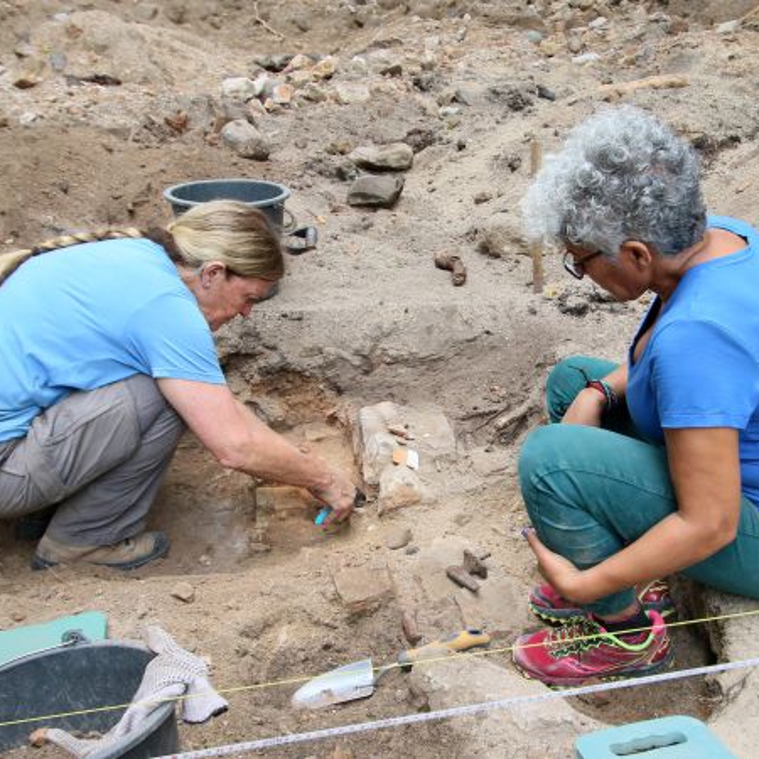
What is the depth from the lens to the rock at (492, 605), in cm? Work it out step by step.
Edge pixels: (452, 596), (527, 596)
Physical span across the view ≈ 24.9 cm
Apparent span = 527 - 452 = 75 px
Focal length ≈ 890 px
Depth = focal length * physical span / apparent span = 890 * 24.9 / 75 = 295.5 cm
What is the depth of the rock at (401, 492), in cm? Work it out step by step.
Edge pixels: (388, 465), (388, 513)
Physical span across the view ≈ 19.0 cm
Apparent span = 513 - 465 = 48 px
Depth = focal length * physical span / apparent span = 890 * 19.0 / 48 = 352.3 cm
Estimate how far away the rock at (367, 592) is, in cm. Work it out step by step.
Edge pixels: (334, 591), (395, 591)
Physical span across the view ≈ 20.0 cm
Apparent span = 395 - 334 = 61 px
Depth = focal length * physical span / apparent span = 890 * 20.0 / 61 = 291.8 cm
